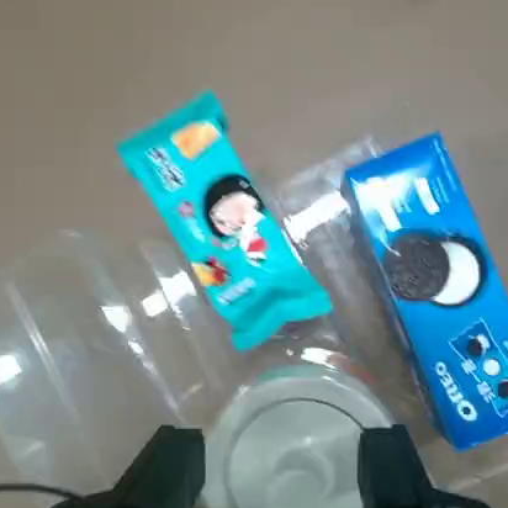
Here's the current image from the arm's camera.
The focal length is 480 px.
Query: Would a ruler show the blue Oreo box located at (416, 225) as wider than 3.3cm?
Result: yep
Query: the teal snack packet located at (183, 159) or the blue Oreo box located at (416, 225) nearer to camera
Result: the teal snack packet
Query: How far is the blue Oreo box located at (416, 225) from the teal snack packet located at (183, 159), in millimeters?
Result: ~130mm
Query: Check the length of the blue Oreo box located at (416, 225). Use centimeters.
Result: ~17.2cm
